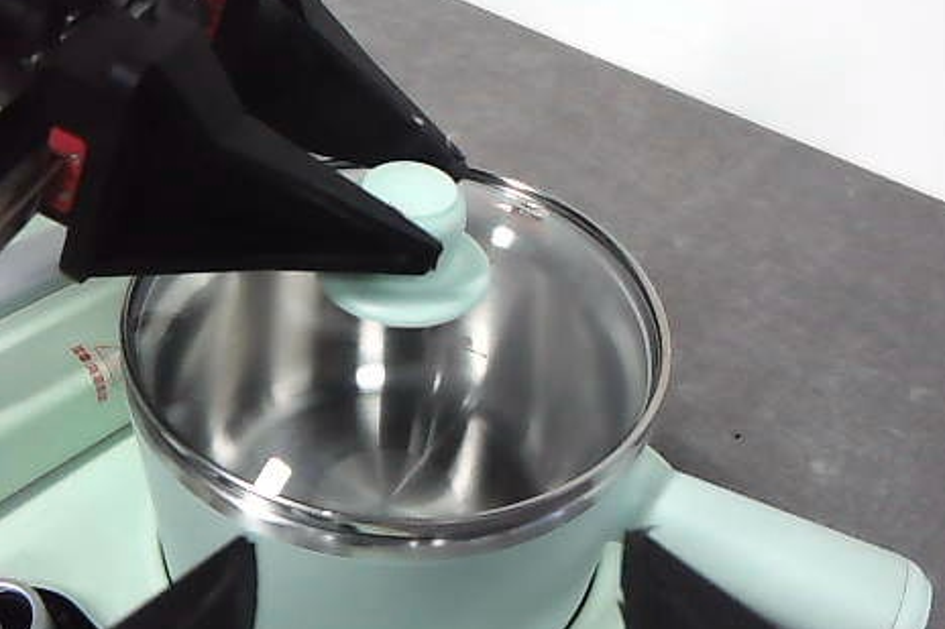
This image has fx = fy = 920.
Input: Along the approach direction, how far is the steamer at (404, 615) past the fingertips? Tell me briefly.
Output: Approximately 9.3 cm.
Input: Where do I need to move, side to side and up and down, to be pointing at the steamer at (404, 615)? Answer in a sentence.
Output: Shift it 0.9 cm left and 8.0 cm down.
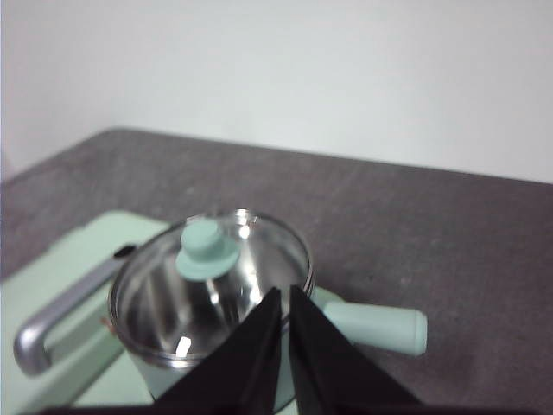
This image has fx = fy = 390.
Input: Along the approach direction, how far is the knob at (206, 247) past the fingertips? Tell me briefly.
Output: Approximately 14.8 cm.
